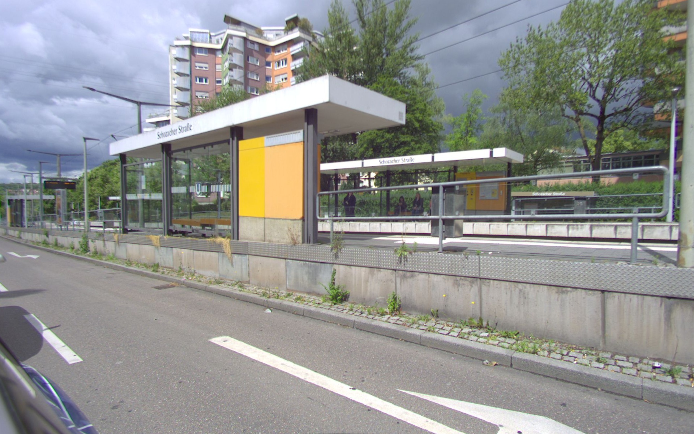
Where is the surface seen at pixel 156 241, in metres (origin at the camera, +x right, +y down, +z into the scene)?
(-5.33, 0.70, 10.40)

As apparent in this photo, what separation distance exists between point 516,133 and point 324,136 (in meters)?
32.5

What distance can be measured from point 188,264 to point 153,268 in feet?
7.08

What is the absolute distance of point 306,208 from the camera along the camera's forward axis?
6.32 meters

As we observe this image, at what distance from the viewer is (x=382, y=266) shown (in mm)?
5161

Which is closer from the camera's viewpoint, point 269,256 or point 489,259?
point 489,259

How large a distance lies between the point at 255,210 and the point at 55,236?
18463 millimetres

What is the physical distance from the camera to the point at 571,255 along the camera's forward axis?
3949 mm

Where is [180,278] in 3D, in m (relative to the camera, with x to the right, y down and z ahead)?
(-3.84, 1.45, 8.60)

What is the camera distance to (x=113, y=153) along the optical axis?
1254 centimetres

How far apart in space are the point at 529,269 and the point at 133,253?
11.8 meters

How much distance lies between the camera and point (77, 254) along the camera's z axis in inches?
587

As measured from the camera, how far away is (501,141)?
121ft

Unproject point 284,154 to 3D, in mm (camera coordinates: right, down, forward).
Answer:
(-1060, -1090, 6650)

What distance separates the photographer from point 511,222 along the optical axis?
12.6 meters

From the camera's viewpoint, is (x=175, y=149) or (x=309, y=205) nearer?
(x=309, y=205)

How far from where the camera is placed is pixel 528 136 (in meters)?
35.6

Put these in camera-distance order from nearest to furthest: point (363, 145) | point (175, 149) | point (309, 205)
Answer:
point (309, 205) < point (175, 149) < point (363, 145)

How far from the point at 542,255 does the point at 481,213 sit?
787 mm

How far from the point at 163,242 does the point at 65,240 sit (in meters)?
11.7

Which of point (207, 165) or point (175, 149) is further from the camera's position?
point (207, 165)

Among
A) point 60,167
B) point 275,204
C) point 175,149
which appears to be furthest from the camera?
point 60,167

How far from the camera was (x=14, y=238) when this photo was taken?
103 feet
